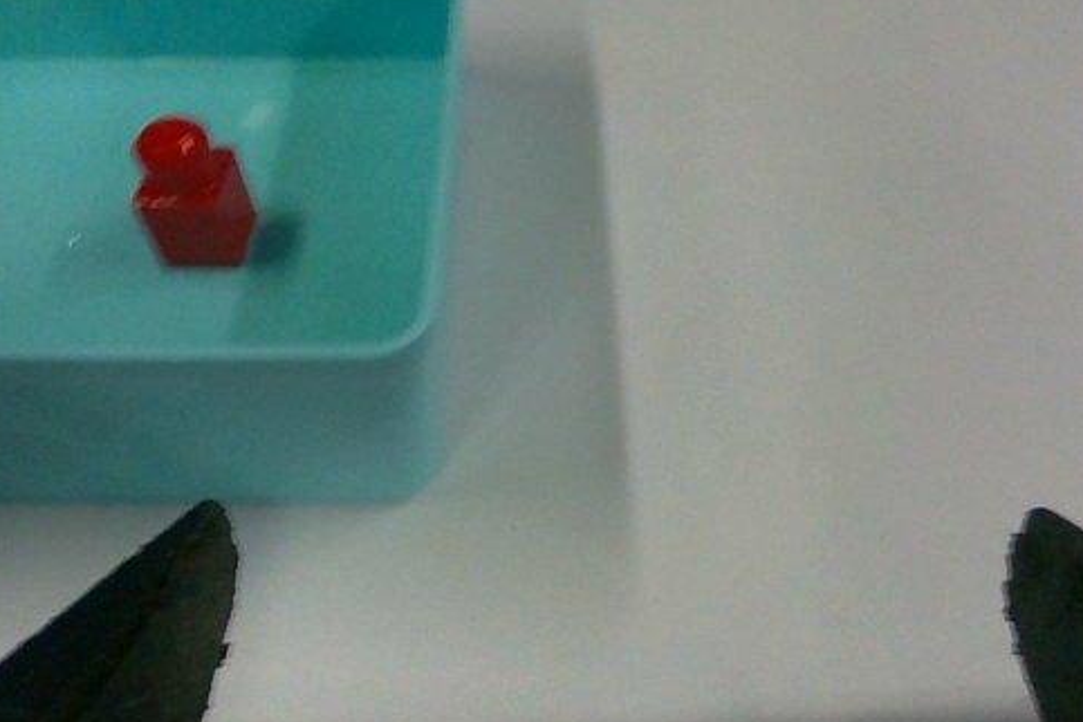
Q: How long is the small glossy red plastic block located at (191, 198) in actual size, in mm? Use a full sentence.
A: Measured end to end, the small glossy red plastic block located at (191, 198) is approximately 53 mm.
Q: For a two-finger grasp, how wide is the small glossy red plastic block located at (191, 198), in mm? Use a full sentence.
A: A gripper closing on the small glossy red plastic block located at (191, 198) needs an opening of about 38 mm.
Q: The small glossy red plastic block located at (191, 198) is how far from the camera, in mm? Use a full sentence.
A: As far as I can tell, the small glossy red plastic block located at (191, 198) is 312 mm from the camera.
